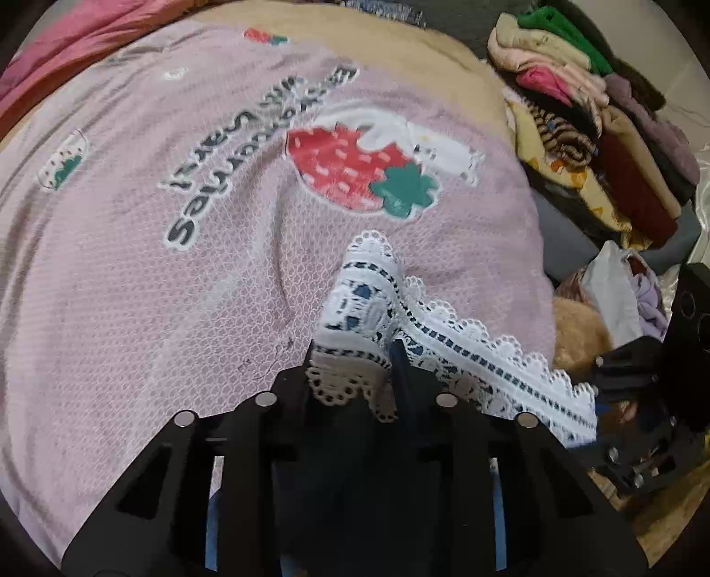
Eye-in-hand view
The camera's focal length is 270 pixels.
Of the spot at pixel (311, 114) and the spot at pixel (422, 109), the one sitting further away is the spot at pixel (422, 109).
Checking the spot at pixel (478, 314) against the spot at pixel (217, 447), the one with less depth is the spot at pixel (217, 447).
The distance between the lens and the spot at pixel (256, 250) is five inches.
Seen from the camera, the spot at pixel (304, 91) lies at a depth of eight inches.
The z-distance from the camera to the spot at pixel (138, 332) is four inches.
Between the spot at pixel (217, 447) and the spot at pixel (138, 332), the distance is three inches.
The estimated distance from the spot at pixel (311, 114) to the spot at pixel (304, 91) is two inches.
